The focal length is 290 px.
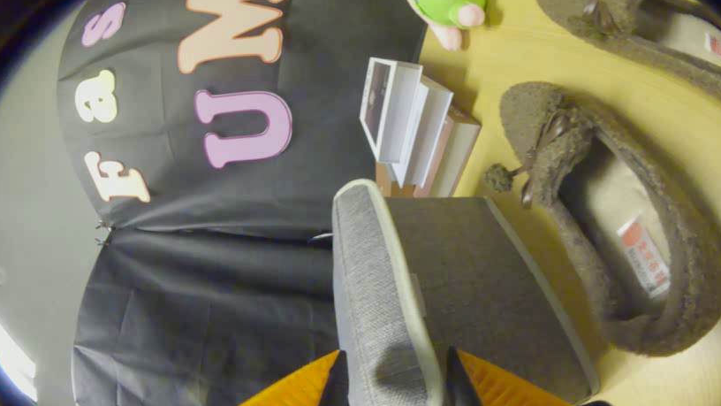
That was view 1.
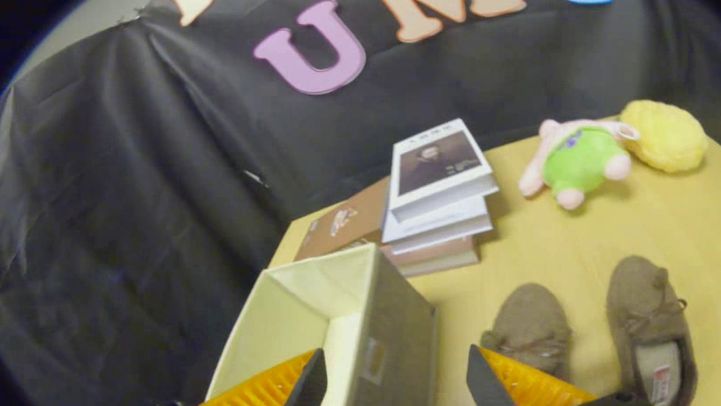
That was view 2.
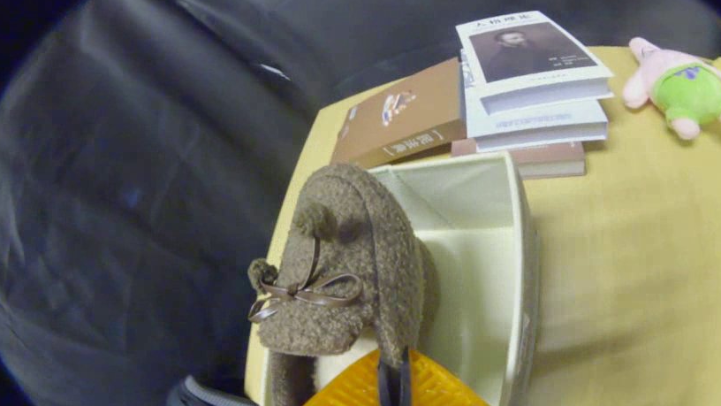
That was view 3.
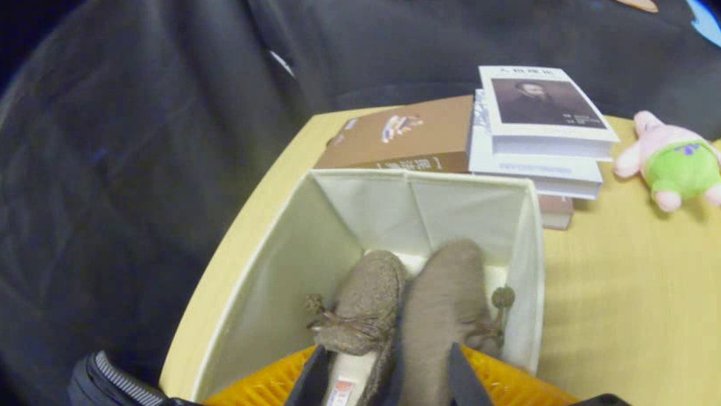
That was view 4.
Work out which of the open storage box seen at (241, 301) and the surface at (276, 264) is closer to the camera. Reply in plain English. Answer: Looking at the open storage box seen at (241, 301) and the surface at (276, 264), what sits nearer the lens is the open storage box seen at (241, 301).
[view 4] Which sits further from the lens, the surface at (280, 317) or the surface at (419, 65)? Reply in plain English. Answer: Of the surface at (419, 65) and the surface at (280, 317), the one sitting further away is the surface at (419, 65).
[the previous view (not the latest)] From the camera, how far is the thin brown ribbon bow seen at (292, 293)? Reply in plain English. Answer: The distance from the camera to the thin brown ribbon bow seen at (292, 293) comes out to 14.0 cm.
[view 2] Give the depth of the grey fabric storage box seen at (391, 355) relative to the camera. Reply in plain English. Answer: From the lens, the grey fabric storage box seen at (391, 355) is about 22.8 cm away.
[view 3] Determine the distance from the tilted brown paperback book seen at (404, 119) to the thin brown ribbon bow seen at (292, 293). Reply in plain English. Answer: The estimated distance from the thin brown ribbon bow seen at (292, 293) to the tilted brown paperback book seen at (404, 119) is 37.1 cm.
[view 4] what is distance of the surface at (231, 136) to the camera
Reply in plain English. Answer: The depth at the surface at (231, 136) is 76.9 cm.
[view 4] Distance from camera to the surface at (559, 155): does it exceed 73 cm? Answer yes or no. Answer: No
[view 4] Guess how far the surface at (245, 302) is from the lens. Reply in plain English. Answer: The distance from the camera to the surface at (245, 302) comes out to 20.5 cm.
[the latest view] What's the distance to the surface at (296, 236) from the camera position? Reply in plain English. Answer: From the lens, the surface at (296, 236) is about 26.1 cm away.
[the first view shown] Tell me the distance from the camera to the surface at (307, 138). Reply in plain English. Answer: Along the camera's viewing axis, the surface at (307, 138) is 93.7 cm out.
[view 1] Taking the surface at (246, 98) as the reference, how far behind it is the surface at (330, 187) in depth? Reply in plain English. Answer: Compared with the surface at (246, 98), the surface at (330, 187) is farther from the lens by 25.9 cm.
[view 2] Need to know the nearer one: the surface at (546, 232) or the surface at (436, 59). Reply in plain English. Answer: The nearer to the camera, of the surface at (546, 232) and the surface at (436, 59), is the surface at (546, 232).
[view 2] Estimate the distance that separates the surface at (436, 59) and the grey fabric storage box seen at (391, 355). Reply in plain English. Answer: The segment joining the surface at (436, 59) and the grey fabric storage box seen at (391, 355) has a length of 79.5 cm.
